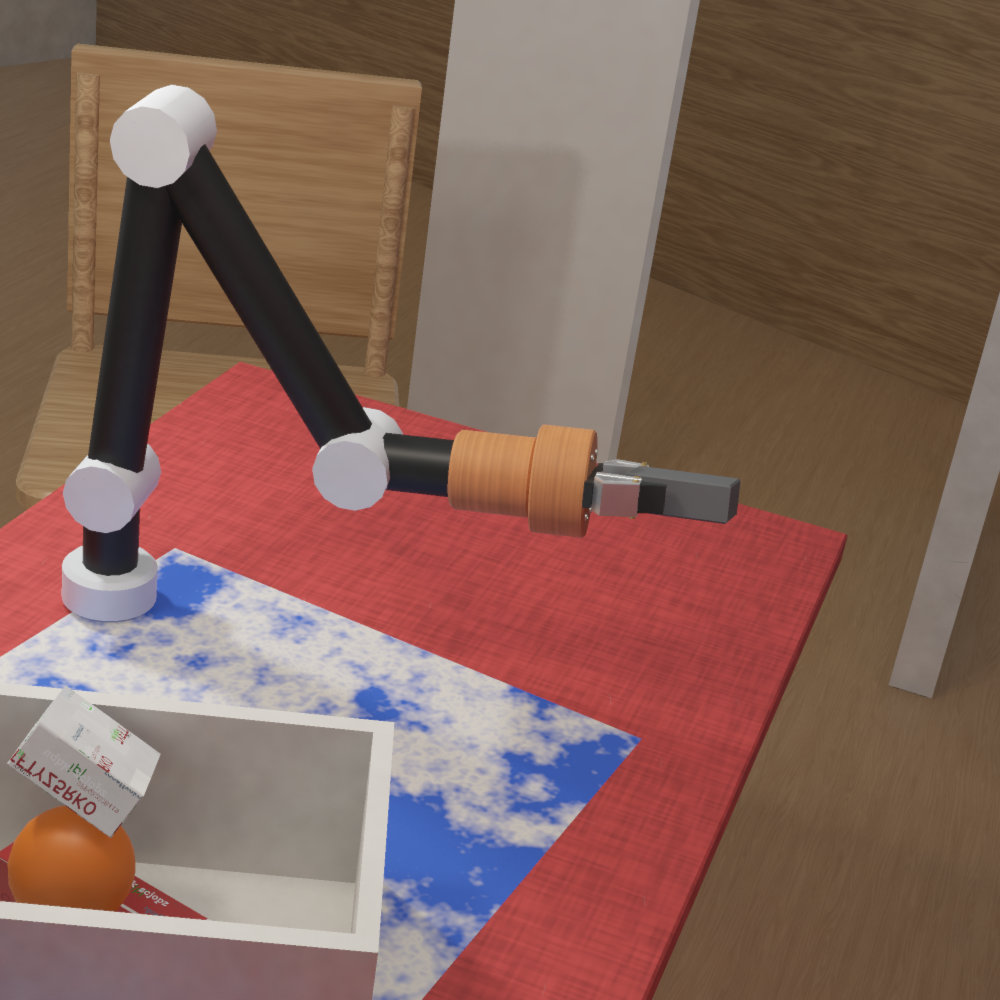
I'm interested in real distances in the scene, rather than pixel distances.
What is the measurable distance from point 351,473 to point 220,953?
435 mm

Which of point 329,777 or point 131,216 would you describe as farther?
point 131,216

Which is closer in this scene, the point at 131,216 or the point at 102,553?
the point at 131,216

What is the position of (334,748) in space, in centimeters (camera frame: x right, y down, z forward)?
(-10.0, 15.0, 105.5)

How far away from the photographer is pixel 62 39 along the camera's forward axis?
507.6cm

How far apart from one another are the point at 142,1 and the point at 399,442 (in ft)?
13.441

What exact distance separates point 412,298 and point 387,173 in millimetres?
1629

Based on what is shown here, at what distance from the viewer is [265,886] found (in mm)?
1091

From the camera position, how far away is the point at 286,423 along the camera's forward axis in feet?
5.488

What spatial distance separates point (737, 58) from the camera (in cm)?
381.0

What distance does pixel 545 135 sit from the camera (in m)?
2.722

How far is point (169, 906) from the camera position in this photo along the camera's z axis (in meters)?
1.007

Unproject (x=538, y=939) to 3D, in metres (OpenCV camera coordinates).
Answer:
(0.024, 0.272, 1.086)

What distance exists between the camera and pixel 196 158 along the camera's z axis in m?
1.173

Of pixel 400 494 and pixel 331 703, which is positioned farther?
pixel 400 494

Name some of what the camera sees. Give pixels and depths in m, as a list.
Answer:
- block [694,494]: 1.212 m

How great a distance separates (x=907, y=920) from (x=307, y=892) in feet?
4.263

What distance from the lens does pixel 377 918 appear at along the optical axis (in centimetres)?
90.7
